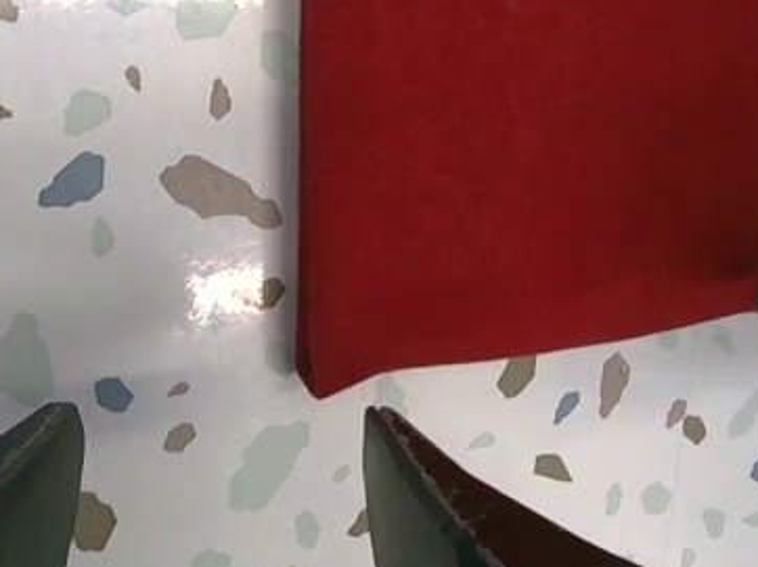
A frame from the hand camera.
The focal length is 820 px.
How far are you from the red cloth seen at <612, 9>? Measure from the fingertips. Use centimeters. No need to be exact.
15 cm
